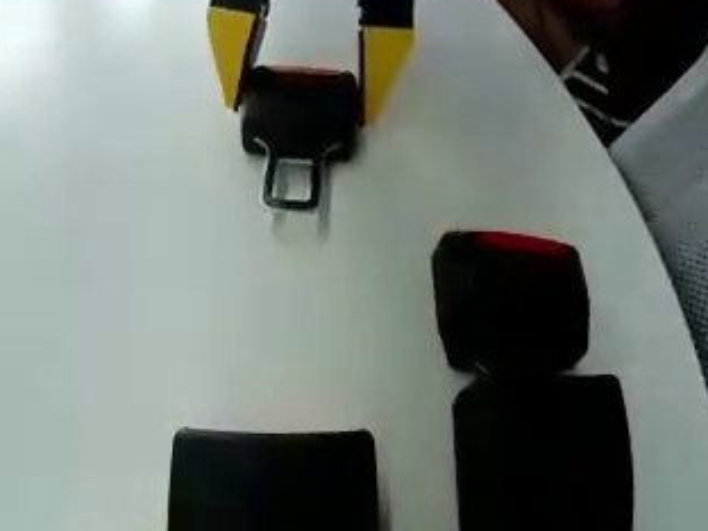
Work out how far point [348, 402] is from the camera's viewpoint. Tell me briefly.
In camera coordinates, point [348, 402] has a depth of 142 mm.
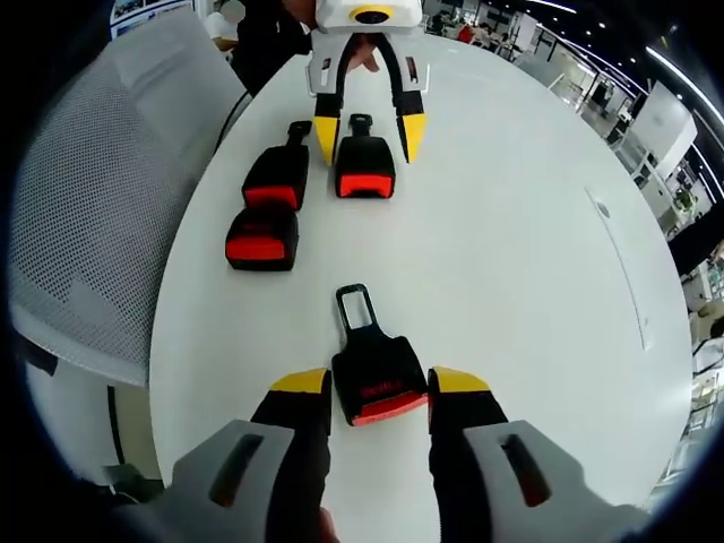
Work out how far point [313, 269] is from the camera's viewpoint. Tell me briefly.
In camera coordinates, point [313, 269] has a depth of 177 mm.
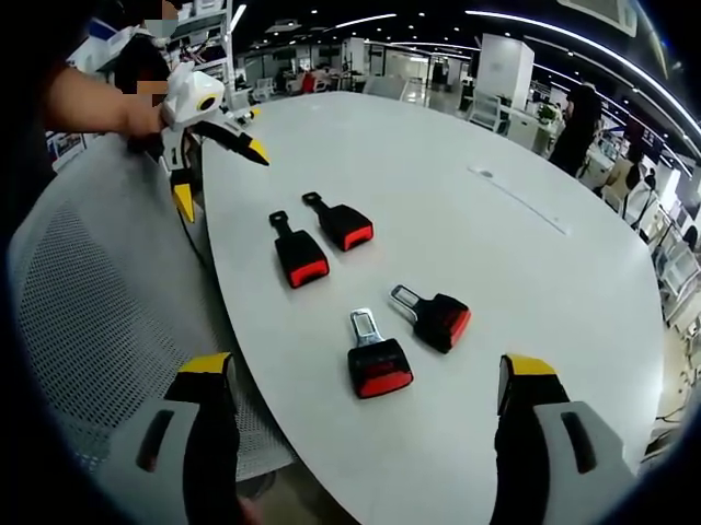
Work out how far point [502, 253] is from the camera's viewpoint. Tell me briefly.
In camera coordinates, point [502, 253] has a depth of 329 mm.
